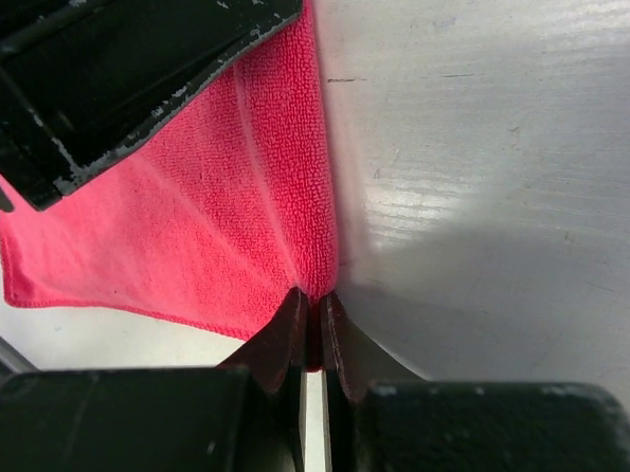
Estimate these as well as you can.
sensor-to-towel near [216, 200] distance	16 cm
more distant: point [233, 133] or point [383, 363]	point [233, 133]
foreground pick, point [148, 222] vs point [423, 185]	point [423, 185]
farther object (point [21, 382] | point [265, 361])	point [265, 361]
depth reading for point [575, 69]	9 cm
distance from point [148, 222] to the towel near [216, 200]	5 cm
